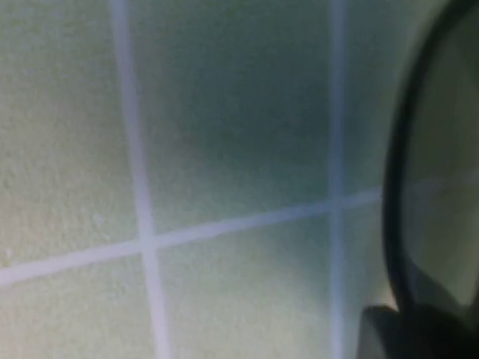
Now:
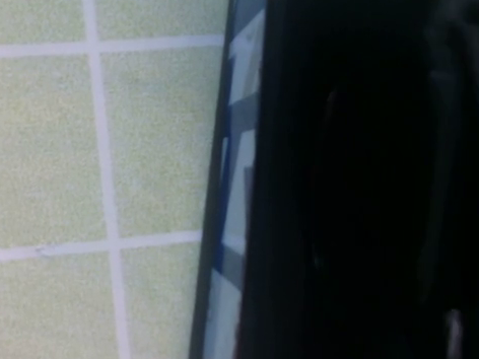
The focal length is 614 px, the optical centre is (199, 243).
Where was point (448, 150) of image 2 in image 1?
out of view
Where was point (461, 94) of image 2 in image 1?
out of view
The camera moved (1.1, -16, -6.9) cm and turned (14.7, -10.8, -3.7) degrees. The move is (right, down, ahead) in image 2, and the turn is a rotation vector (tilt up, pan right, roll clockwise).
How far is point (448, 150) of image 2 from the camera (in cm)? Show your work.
In image 1: out of view, so can't triangulate
Estimated depth ≈ 14.5 cm
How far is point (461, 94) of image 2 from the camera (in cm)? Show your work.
In image 1: out of view, so can't triangulate
Estimated depth ≈ 14.3 cm
